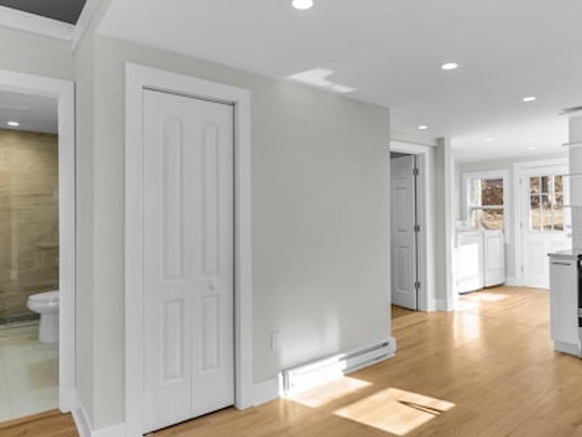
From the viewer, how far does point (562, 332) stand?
3836 mm

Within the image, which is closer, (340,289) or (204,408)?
(204,408)

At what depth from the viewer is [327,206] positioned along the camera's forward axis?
11.3 ft

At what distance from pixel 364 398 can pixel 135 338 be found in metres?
1.63

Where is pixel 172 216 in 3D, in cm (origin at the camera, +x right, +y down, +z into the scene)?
(-73, -1, 266)

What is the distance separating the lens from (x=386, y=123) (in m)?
3.96

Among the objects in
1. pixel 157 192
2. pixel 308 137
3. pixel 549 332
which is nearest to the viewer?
pixel 157 192

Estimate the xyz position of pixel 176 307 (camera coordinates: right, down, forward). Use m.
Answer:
(-0.71, 0.55, 2.68)

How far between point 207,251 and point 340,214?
4.06ft

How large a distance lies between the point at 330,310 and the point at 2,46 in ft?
9.36

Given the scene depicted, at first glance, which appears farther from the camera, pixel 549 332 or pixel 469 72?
pixel 549 332

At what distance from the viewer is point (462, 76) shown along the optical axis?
311 centimetres

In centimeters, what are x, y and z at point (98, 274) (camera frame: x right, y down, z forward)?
(-106, 31, 237)

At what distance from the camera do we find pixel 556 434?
2.44m

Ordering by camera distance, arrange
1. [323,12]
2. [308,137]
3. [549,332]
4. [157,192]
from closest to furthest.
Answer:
1. [323,12]
2. [157,192]
3. [308,137]
4. [549,332]

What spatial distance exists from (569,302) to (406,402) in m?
2.01

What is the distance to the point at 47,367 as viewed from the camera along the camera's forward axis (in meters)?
3.67

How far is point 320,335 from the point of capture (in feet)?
11.1

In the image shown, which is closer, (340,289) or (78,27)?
(78,27)

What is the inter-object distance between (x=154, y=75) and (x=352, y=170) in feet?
5.87

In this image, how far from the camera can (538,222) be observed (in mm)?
7080

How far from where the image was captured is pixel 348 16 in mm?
2175

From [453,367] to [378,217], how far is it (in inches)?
55.9
